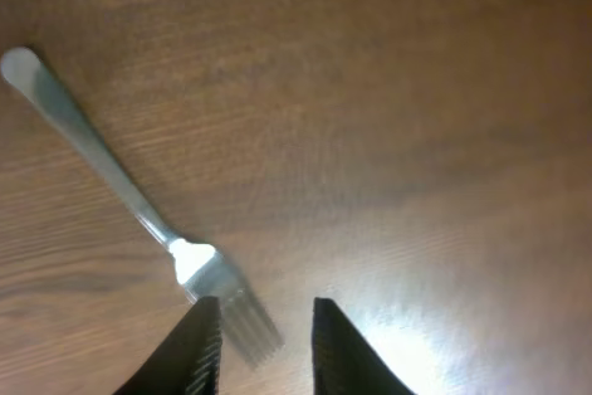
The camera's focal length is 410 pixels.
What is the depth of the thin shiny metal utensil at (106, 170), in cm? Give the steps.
True span ≈ 20.0 cm
Endpoints: (1, 58), (275, 350)
Apparent span = √((275 - 1)² + (350 - 58)²) = 400 px
Depth = focal length × true span / apparent span = 410 × 20.0 / 400 = 20.5 cm
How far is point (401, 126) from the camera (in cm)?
22.1
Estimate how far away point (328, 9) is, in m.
0.21
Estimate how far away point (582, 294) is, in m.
0.24
